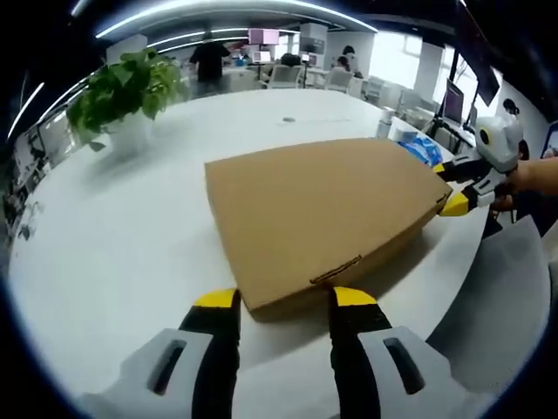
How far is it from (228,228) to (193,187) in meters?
0.213

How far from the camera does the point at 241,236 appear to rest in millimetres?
115

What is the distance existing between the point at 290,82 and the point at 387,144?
269.0 cm

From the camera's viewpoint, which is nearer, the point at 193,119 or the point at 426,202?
the point at 426,202

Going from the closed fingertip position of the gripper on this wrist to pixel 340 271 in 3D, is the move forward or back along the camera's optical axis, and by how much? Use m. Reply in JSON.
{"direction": "back", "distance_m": 0.019}

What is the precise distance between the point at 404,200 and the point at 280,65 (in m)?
2.662

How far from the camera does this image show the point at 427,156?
15.09 inches

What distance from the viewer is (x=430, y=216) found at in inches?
6.50

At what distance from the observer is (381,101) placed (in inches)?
150.31

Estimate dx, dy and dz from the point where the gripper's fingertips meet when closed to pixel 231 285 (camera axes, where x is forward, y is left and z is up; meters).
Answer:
(0.058, 0.057, -0.033)

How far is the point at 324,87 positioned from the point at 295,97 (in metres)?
2.273

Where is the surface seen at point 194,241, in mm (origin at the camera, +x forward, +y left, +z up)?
(216, 118, -43)

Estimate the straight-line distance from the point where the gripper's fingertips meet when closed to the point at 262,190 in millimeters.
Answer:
69

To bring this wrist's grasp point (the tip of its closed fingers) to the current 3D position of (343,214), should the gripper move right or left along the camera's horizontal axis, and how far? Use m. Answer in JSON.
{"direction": "right", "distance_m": 0.045}

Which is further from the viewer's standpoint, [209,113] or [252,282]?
[209,113]

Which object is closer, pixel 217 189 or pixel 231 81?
pixel 217 189

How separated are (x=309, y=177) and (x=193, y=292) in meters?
0.173

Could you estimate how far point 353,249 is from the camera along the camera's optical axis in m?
0.113

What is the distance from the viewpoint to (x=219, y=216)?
0.126 m

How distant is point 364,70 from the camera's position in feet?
12.951

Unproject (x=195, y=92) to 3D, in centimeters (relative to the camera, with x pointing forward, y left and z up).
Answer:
(211.6, 134.2, 170.9)

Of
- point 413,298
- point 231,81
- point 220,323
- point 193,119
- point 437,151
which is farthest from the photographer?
point 231,81

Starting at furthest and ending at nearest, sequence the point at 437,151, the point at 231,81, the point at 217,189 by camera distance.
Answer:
the point at 231,81, the point at 437,151, the point at 217,189

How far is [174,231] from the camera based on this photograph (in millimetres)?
223

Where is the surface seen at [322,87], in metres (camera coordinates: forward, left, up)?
(2.543, -0.601, 1.982)

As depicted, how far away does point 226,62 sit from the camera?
12.499 ft

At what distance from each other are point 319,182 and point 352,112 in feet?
2.337
